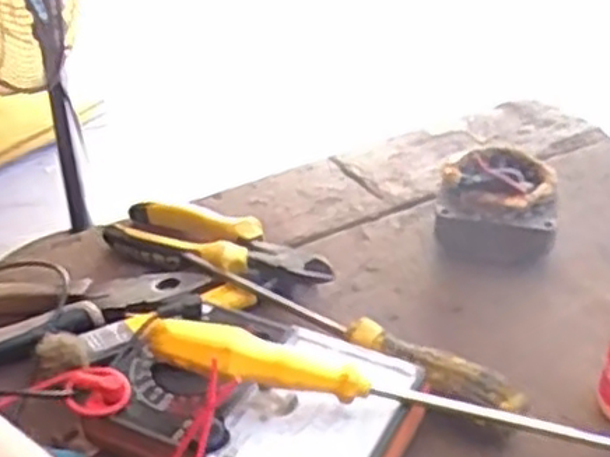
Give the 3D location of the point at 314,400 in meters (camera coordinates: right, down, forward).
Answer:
(0.004, 0.085, 0.456)

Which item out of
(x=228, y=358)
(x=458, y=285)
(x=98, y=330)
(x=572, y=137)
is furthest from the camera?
(x=572, y=137)

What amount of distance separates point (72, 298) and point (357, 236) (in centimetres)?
19.6

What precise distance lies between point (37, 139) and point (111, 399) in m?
1.574

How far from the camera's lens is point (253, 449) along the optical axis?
437 mm

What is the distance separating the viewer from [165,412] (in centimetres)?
45.5

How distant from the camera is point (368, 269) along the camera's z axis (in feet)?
1.961

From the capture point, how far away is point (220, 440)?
0.430 metres

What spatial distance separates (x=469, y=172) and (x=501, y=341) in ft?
0.365

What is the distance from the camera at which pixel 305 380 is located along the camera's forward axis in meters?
0.435

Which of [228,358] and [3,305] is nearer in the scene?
[228,358]

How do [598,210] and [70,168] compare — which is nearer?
[598,210]

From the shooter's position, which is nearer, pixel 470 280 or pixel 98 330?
pixel 98 330

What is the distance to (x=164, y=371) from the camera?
1.535ft

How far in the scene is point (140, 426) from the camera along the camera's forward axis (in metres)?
0.452

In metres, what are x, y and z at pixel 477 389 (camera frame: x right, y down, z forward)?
(0.088, 0.082, 0.470)

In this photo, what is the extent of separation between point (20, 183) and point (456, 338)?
5.268ft

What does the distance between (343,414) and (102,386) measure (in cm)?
12.1

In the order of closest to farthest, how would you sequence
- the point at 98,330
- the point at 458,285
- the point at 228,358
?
the point at 228,358 → the point at 98,330 → the point at 458,285

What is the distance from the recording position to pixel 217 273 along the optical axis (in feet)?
1.847

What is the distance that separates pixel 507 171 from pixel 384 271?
0.332 ft

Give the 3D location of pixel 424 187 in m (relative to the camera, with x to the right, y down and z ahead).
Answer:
(0.088, -0.030, 0.677)

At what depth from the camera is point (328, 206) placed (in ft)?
2.176
